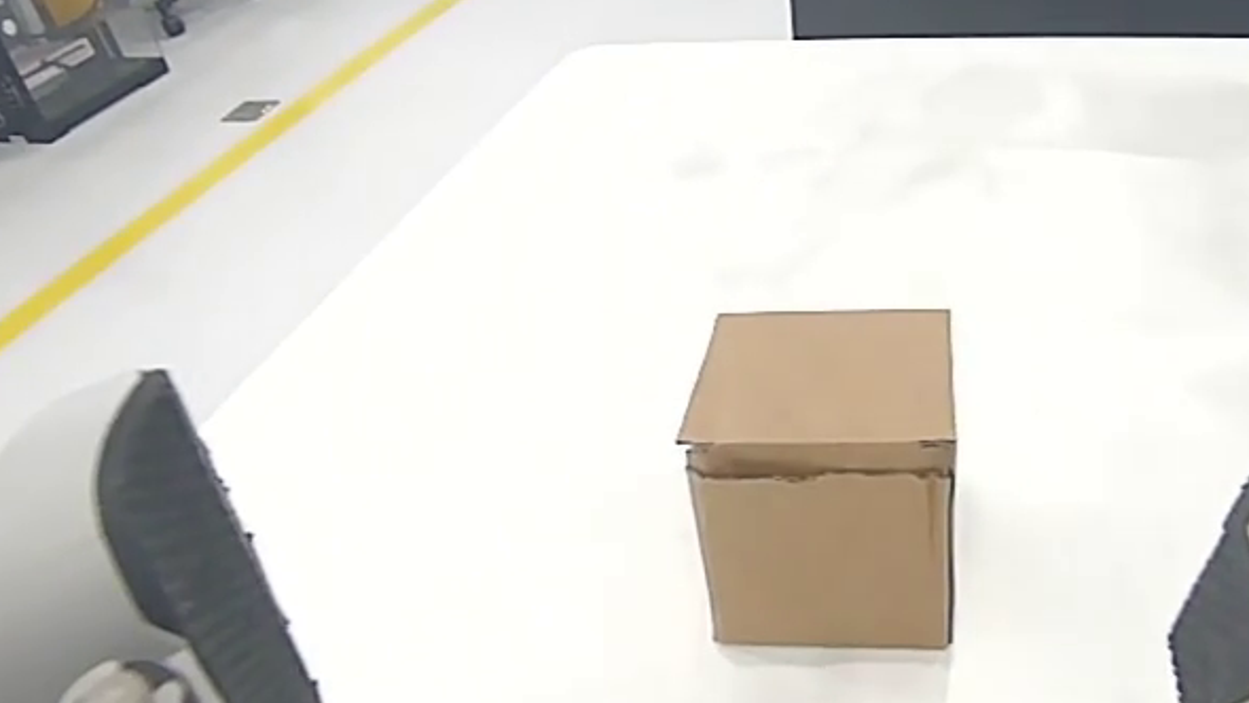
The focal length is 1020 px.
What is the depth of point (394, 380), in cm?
50.1
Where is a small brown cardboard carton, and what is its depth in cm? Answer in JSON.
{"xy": [818, 426], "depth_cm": 30.2}
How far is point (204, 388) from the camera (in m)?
1.667
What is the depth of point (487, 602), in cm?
38.6
